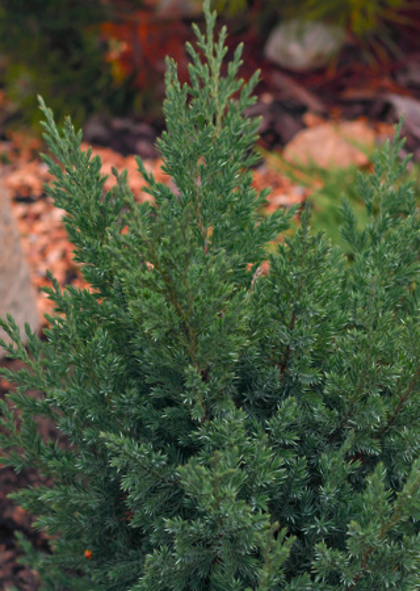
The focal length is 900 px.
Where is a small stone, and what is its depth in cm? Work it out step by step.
Pixel: (303, 45)
Edges: (264, 49), (344, 38)
Apparent span = √((344 − 264)² + (49 − 38)²) = 81 px
True span ≈ 13.0 cm
Depth = focal length × true span ÷ apparent span = 900 × 13.0 ÷ 81 = 144.4 cm
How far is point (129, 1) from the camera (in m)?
1.519
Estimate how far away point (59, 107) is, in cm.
143.1
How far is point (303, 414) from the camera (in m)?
0.774
